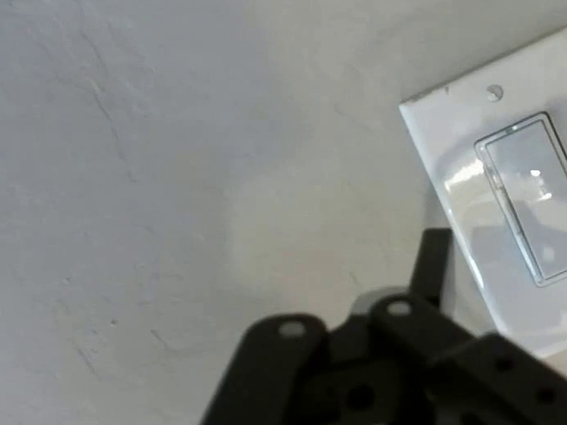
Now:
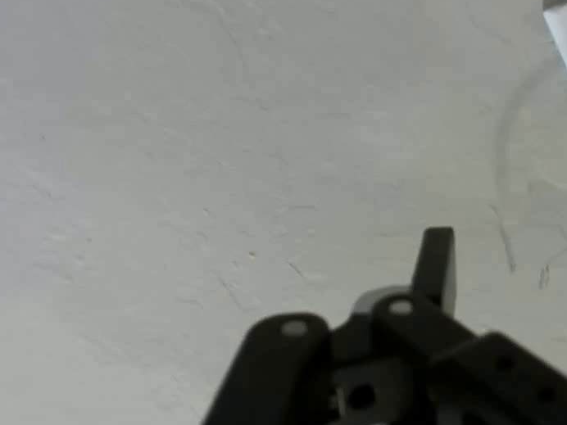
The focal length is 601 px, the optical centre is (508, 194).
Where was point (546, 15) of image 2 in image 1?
[401, 108]
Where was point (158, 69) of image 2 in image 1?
[28, 140]
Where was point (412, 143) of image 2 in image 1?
[278, 217]
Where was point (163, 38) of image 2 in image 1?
[35, 112]
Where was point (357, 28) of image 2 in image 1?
[230, 110]
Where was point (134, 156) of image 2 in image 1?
out of view
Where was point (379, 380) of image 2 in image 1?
on the gripper
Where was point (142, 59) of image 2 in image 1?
[11, 130]
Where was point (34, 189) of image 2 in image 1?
out of view
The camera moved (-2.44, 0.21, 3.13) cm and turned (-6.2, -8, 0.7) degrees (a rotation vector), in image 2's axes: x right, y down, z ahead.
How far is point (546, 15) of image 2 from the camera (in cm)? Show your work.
In image 1: (401, 108)
Lens distortion: small
Without the rotation = (401, 108) rotated by (6.2, 8, -0.7) degrees = (483, 43)
Shift in x = 483 - 546 = -63 px
Pixels from centre = 483 - 508 = -25 px
Depth = (focal length * move right - pixels from centre * move ahead) / shift = (601 * (-2.44) - (-25) * 3.13) / (-63) = (-1466.44 - (-78.25)) / (-63) = -1388.19 / (-63) = 22.0 cm
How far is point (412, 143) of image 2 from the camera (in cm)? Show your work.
In image 1: (278, 217)
Lens distortion: small
Without the rotation = (278, 217) rotated by (6.2, 8, -0.7) degrees = (370, 154)
Shift in x = 370 - 412 = -42 px
Pixels from centre = 370 - 508 = -138 px
Depth = (focal length * move right - pixels from centre * move ahead) / shift = (601 * (-2.44) - (-138) * 3.13) / (-42) = (-1466.44 - (-431.94)) / (-42) = -1034.5 / (-42) = 24.6 cm
